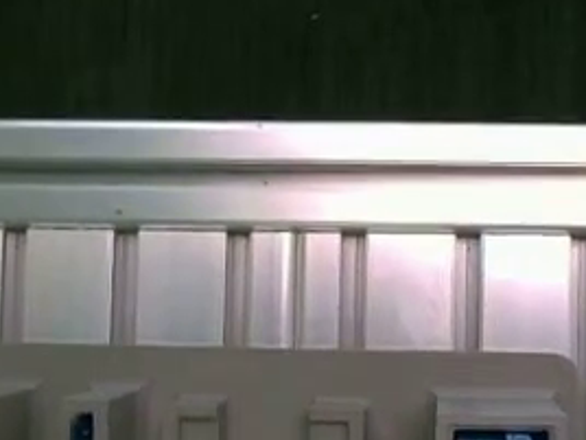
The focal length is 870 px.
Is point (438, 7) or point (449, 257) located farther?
point (438, 7)

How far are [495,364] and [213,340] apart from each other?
96mm

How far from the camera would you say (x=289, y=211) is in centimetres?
30.1

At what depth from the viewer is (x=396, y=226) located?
0.295m

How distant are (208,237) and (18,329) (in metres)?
0.073

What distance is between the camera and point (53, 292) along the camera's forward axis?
314 millimetres

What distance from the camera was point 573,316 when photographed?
282 millimetres

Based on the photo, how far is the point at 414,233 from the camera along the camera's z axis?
294mm

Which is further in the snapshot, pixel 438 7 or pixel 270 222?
pixel 438 7

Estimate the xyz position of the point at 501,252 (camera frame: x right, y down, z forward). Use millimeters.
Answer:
(71, 11, 288)

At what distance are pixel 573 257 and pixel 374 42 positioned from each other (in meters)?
0.856

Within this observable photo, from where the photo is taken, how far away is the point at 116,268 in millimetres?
311

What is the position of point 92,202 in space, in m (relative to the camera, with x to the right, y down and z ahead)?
(-0.068, -0.006, 0.313)

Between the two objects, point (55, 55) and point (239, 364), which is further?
point (55, 55)

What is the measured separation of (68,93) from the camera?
1.193 m

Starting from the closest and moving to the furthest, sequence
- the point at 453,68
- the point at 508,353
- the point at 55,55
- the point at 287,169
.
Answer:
the point at 508,353, the point at 287,169, the point at 453,68, the point at 55,55

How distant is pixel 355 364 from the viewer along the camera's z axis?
28.6 cm

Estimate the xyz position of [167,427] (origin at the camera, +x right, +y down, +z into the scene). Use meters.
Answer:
(-0.040, 0.067, 0.288)

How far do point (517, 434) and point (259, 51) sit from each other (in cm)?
94.3

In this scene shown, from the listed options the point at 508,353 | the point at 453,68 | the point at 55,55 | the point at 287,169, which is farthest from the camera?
the point at 55,55

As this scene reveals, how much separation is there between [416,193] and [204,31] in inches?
35.68

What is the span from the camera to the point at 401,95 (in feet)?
3.593
